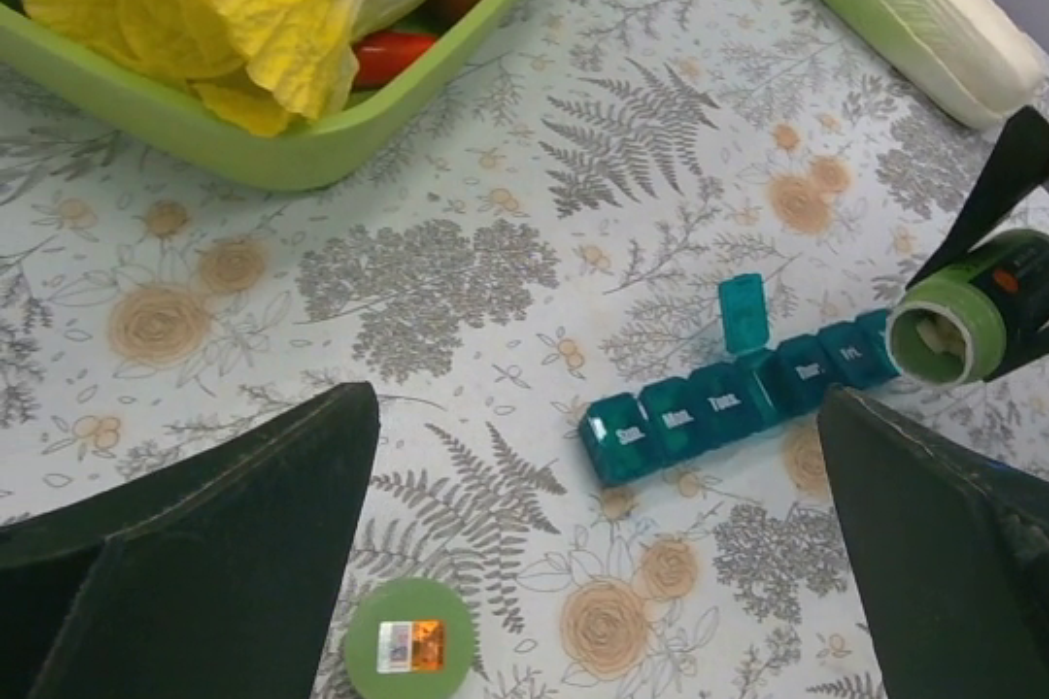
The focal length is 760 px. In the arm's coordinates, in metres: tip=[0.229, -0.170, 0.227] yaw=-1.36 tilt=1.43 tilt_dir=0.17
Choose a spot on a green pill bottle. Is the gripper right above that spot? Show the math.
Green pill bottle: pixel (952, 332)
Going straight down, the gripper lands at: (451, 592)
Gap right in the image ≈ 0.191 m
Gap up in the image ≈ 0.104 m
Image right, in the arm's axes = (cos(yaw), sin(yaw)) = (cos(-1.36), sin(-1.36)) = (0.209, -0.978)
Image up, in the arm's axes = (-sin(yaw), cos(yaw)) = (0.978, 0.209)
Move = gap right × image right + gap up × image up = 0.191 × (0.209, -0.978) + 0.104 × (0.978, 0.209) = (0.142, -0.165) m
New position = tip + move = (0.229, -0.170) + (0.142, -0.165) = (0.371, -0.335) m
Distance to move = √(0.142² + (-0.165)²) = 0.218 m
Lined up (within 0.02 m)? 0.218 ≥ 0.02, so no
